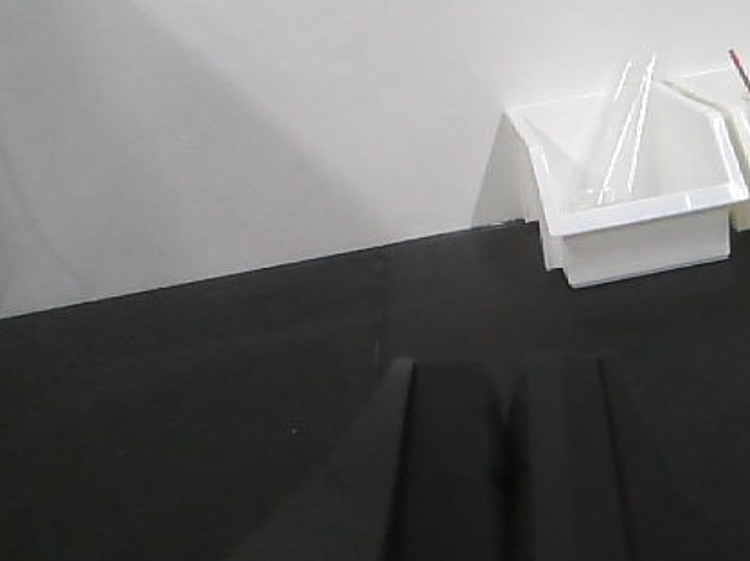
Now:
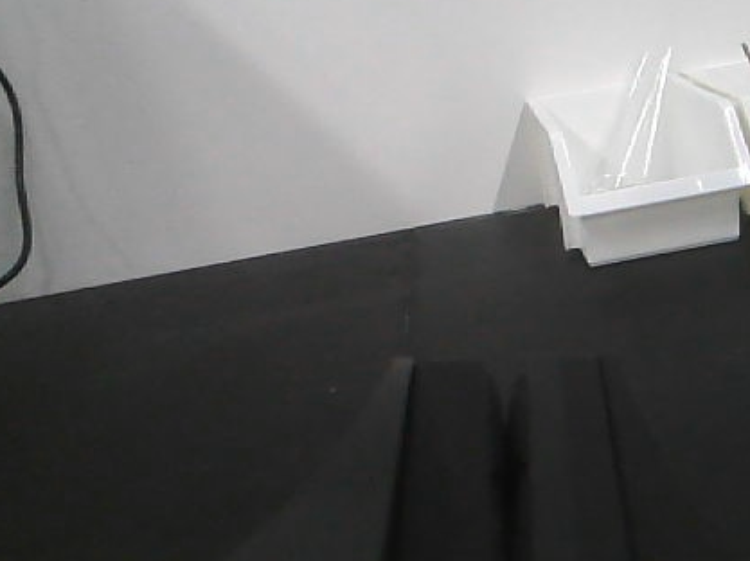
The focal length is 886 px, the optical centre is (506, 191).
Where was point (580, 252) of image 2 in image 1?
[561, 272]
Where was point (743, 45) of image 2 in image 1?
[731, 52]
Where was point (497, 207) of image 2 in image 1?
[474, 222]
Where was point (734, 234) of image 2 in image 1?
[724, 253]
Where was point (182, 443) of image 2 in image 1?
[126, 491]
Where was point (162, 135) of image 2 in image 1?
[118, 149]
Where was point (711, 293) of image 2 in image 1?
[701, 319]
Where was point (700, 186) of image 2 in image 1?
[688, 202]
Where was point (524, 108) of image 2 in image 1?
[502, 119]
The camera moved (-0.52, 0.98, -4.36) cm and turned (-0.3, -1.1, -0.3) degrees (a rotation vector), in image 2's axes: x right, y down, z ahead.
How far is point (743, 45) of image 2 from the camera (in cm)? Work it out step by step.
Match in image 1: (731, 52)
Lens distortion: small
With the camera's turn undone = (731, 52) rotated by (0.3, 1.1, 0.3) degrees = (750, 48)
Parallax in x = 750 - 743 = 7 px, too small to triangulate
Depth by eye ~ 91.8 cm
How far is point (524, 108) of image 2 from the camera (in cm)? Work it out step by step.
Match in image 1: (502, 119)
Lens distortion: small
With the camera's turn undone = (502, 119) rotated by (0.3, 1.1, 0.3) degrees = (519, 114)
Parallax in y = 114 - 108 = 6 px, too small to triangulate
Depth by eye ~ 91.7 cm
